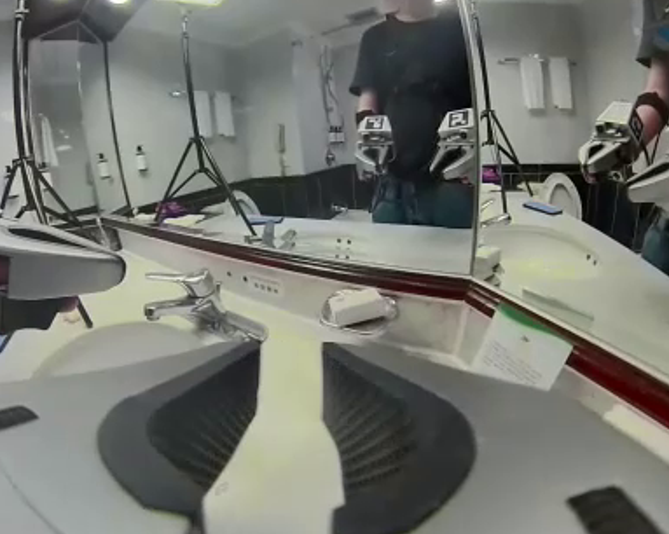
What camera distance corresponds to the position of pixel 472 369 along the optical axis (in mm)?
306

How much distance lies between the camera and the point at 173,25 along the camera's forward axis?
1139 millimetres

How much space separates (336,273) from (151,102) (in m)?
1.781

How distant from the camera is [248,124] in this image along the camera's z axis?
194.8cm

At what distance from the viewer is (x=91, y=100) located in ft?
3.070

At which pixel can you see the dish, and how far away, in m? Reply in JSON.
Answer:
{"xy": [360, 308], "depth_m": 0.366}

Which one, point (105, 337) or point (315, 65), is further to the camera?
point (315, 65)

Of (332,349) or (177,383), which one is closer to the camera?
(177,383)

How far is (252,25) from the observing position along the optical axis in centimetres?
148.2

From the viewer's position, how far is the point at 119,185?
4.095 ft

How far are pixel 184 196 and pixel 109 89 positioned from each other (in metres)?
0.894

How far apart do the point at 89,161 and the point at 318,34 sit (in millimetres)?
2017

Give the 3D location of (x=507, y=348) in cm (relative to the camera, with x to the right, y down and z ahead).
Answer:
(18.4, 9.2, 26.7)

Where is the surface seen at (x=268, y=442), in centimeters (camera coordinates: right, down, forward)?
(-7.2, 21.4, 29.5)

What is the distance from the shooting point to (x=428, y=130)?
2.562 feet

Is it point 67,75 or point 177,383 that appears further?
point 67,75

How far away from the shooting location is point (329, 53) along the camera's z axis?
1964mm

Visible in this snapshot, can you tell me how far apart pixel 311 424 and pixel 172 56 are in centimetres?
217.4
